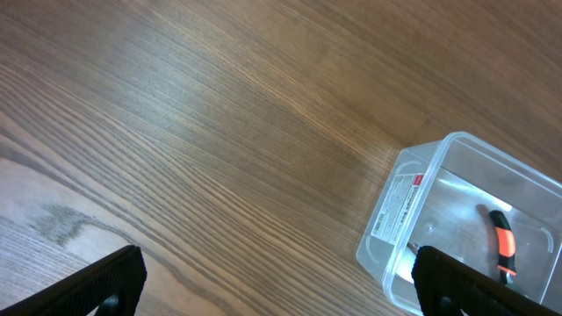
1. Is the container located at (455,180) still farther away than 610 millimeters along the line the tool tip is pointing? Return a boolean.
False
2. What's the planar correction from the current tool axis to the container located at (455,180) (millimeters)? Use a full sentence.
The in-plane displacement from the gripper axis to the container located at (455,180) amounts to 236 millimeters to the right and 123 millimeters down.
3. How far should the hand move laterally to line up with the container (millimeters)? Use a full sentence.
The left/right gap between the gripper fingers and the container measures 236 millimeters to the right.
